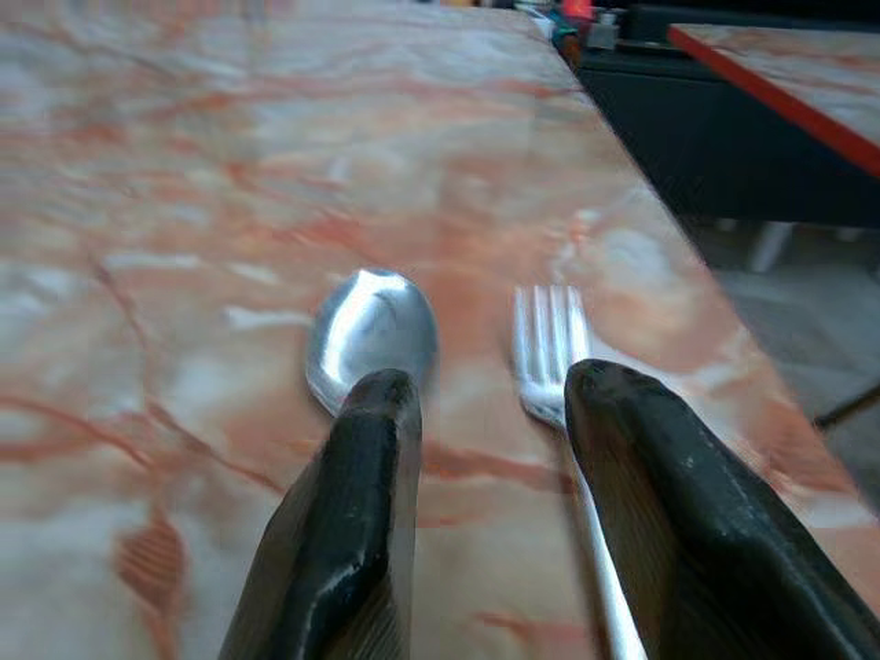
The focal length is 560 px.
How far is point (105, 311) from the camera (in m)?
0.20
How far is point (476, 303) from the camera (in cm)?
21.1
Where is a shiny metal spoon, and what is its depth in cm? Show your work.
Position in the image: (373, 337)
Endpoints: (307, 354), (433, 318)
Size in pixels = √((433 − 307)² + (354 − 318)²) = 131 px
True size ≈ 4.1 cm
Depth = focal length × true size ÷ size in pixels = 560 × 4.1 ÷ 131 = 17.5 cm
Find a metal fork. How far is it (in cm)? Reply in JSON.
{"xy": [550, 345], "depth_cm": 19.1}
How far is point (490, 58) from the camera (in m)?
0.52
